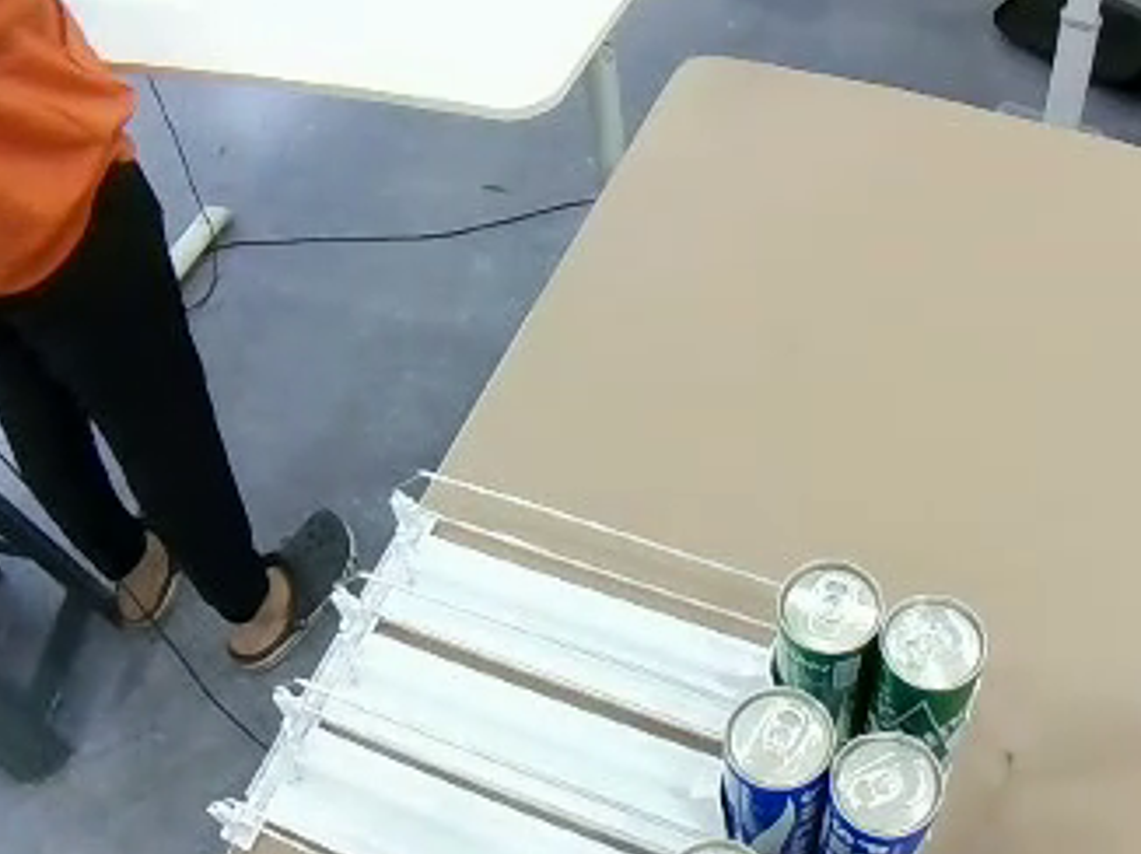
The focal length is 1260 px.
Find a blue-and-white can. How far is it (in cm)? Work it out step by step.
Position in the image: (778, 740)
Endpoints: (724, 769), (828, 782)
Size in the image = sqrt((828 - 724)^2 + (782 - 769)^2) = 105 px
Actual size ≈ 4.8 cm
Depth = focal length * actual size / size in the image = 1260 * 4.8 / 105 = 57.6 cm
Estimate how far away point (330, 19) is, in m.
1.158
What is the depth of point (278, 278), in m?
2.238
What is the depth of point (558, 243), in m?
2.238
